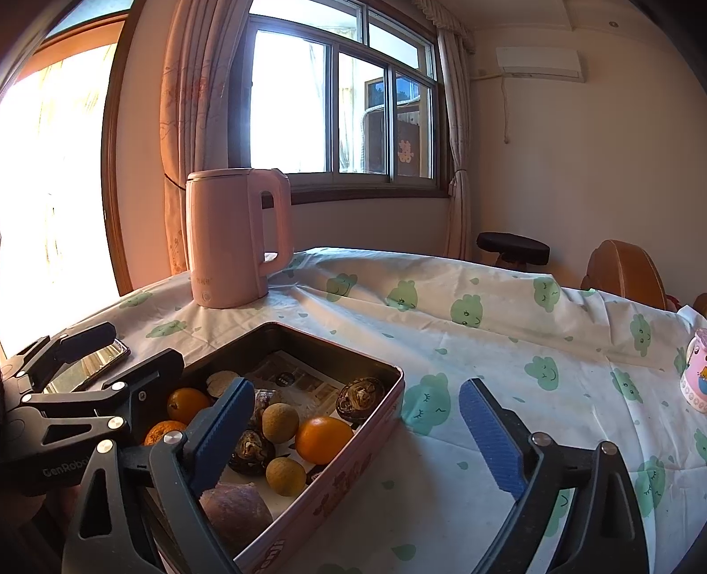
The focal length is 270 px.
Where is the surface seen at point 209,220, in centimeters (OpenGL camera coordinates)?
(-20.9, 10.0, -35.2)

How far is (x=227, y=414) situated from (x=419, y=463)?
0.143 metres

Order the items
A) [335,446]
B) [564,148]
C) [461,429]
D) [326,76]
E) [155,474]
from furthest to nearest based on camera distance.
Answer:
[564,148] → [326,76] → [461,429] → [335,446] → [155,474]

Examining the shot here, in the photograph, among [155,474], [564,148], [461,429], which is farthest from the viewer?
[564,148]

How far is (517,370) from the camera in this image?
24.4 cm

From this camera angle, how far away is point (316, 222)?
1355 millimetres

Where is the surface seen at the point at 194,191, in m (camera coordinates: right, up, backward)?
(-0.234, 0.144, -0.337)

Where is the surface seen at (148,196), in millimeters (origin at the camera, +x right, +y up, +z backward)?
(-752, 345, -756)

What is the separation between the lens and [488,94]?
1.821 m

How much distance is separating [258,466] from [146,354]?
23.9cm

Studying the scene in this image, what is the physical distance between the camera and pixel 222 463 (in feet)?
0.213

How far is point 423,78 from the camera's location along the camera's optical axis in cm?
167.0

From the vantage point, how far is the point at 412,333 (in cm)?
31.5

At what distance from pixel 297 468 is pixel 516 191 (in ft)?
8.292

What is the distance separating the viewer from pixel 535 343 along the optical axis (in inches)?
11.18

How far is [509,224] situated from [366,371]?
2421 millimetres

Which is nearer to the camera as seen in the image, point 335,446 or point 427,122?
point 335,446

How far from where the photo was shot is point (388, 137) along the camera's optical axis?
1656 millimetres

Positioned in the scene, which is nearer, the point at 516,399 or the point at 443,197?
the point at 516,399

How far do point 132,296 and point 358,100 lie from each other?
5.465 feet

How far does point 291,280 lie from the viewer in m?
0.459

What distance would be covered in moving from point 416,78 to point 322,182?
4.168 feet

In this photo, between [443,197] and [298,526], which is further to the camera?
[443,197]
